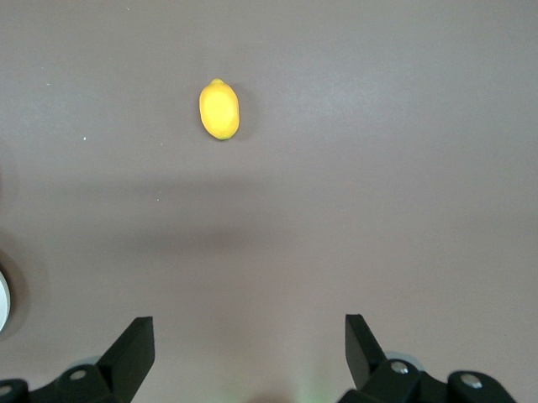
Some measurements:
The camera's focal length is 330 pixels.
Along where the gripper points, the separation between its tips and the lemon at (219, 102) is 33.5 centimetres.
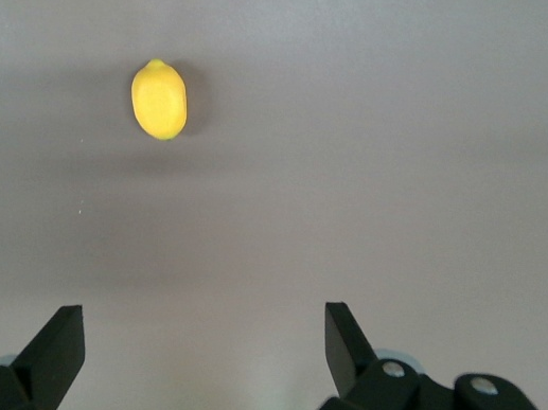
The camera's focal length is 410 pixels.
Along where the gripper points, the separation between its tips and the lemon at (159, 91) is 28.9 centimetres.
